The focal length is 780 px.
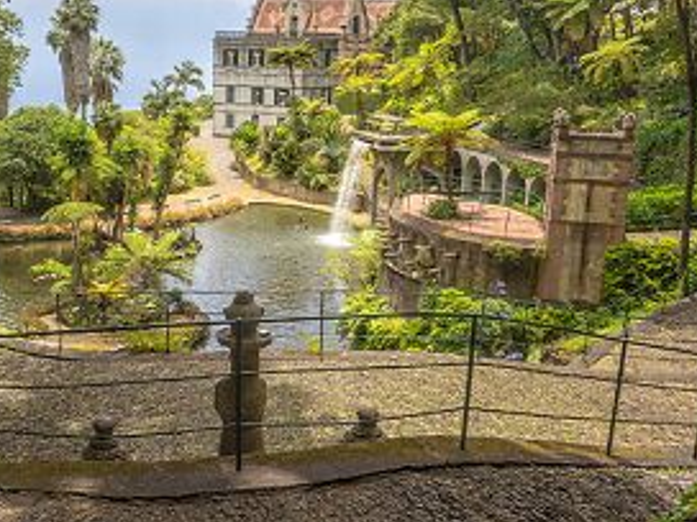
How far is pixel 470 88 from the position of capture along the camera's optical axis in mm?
38135

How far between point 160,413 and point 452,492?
4.24 metres

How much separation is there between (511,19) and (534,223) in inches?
765

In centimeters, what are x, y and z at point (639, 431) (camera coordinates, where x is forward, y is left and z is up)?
(920, -312, -188)

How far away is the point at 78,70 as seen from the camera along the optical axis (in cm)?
5043

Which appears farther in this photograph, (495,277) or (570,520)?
(495,277)

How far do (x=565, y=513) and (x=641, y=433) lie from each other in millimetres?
4005

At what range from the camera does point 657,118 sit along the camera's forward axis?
27.9 metres

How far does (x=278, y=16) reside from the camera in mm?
60216

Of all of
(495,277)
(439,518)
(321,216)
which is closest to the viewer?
(439,518)

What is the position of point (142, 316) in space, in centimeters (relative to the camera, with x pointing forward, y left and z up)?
(1965, 542, -144)

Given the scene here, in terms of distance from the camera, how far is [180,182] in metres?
43.8

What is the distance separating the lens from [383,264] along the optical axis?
76.0 feet

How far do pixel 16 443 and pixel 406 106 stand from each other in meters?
30.4

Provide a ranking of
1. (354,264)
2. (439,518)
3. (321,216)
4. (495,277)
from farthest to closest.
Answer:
(321,216) > (354,264) > (495,277) > (439,518)

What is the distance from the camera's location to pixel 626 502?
578 centimetres

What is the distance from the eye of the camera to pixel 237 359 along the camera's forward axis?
6.45 m

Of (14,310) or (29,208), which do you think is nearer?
(14,310)

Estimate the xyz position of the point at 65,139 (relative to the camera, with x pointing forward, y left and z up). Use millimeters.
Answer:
(27078, 10365, 4427)

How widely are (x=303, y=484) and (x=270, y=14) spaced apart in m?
59.2

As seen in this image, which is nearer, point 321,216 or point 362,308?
point 362,308

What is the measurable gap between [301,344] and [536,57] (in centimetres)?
2221

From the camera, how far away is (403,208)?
934 inches
